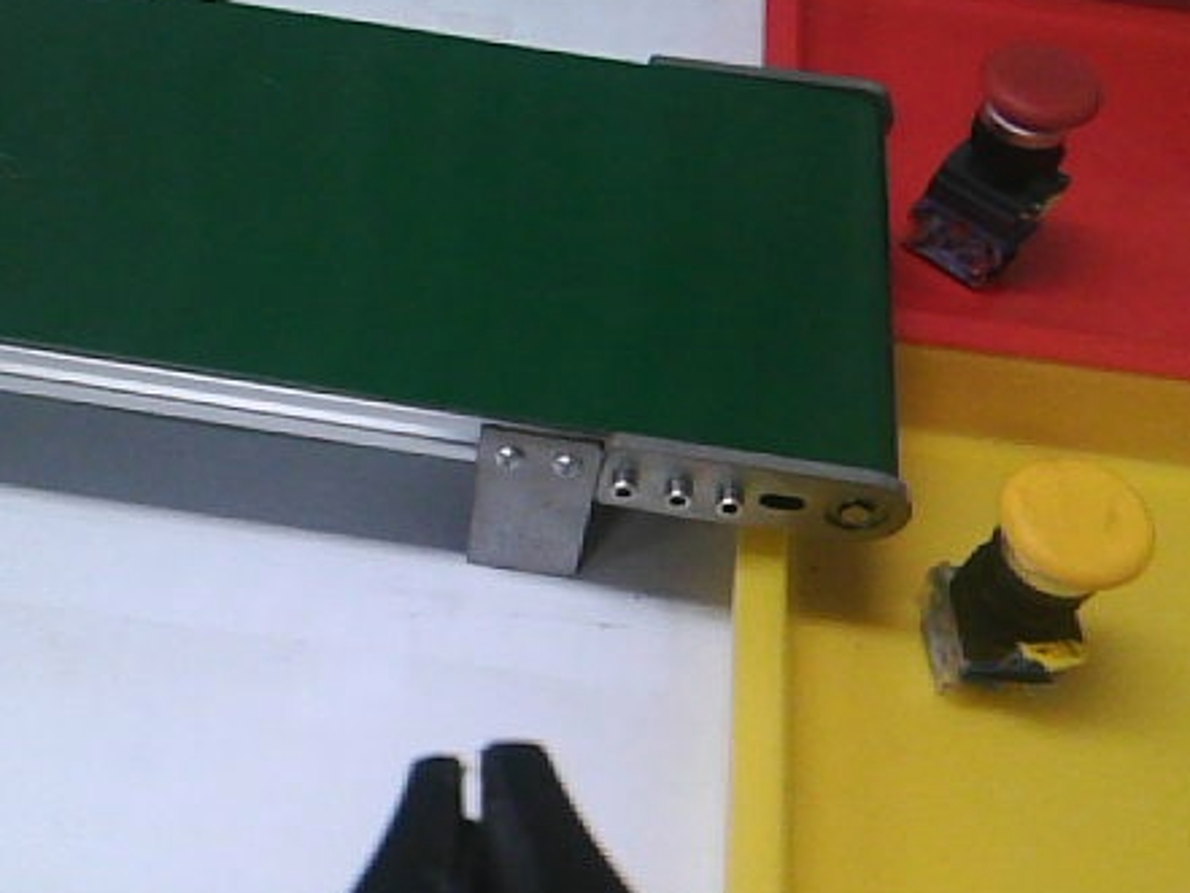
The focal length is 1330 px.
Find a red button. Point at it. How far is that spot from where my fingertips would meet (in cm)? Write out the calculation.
Where the fingertips would meet: at (500, 856), depth ≈ 11.7 cm
Red button: at (1042, 90), depth ≈ 41.9 cm
Ahead = object depth - fingertip depth = 41.9 - 11.7 = 30.2 cm
Right of the fingertips ≈ 17.8 cm
Down from the fingertips ≈ -15.8 cm
Straight-line distance = √(ahead² + right² + down²) = √(30.2² + 17.8² + (-15.8)²) = 38.5 cm
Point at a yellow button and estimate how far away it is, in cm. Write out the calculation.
Position in the image: (1078, 530)
Opposite edges: (1004, 540), (1144, 509)
Size in pixels = √((1144 - 1004)² + (540 - 509)²) = 143 px
True size ≈ 3.6 cm
Depth = focal length · true size / size in pixels = 1330 · 3.6 / 143 = 33.5 cm
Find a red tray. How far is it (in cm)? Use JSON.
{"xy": [1185, 260], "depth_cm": 48.6}
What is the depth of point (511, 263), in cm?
37.8
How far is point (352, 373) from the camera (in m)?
0.353
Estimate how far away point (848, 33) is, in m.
0.548
